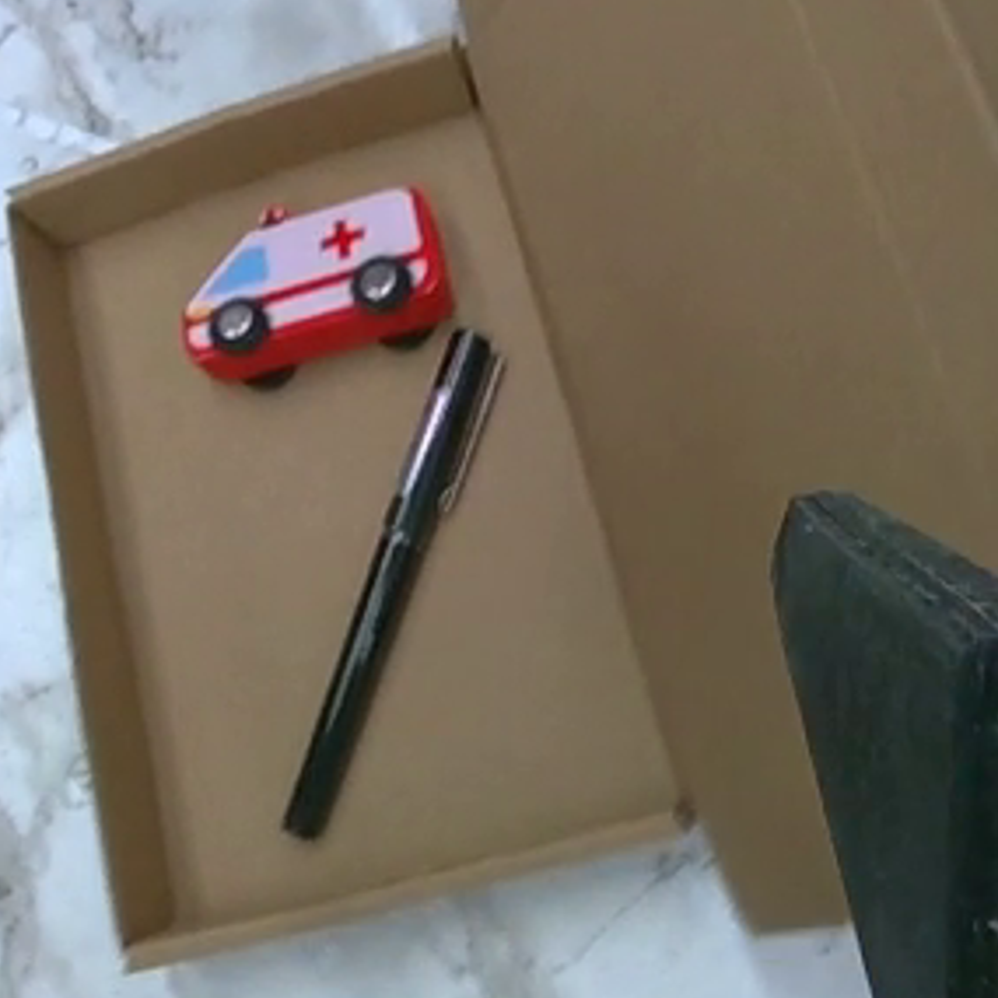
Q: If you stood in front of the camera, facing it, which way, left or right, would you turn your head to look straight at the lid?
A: Left
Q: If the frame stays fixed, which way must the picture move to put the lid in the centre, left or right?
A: Left
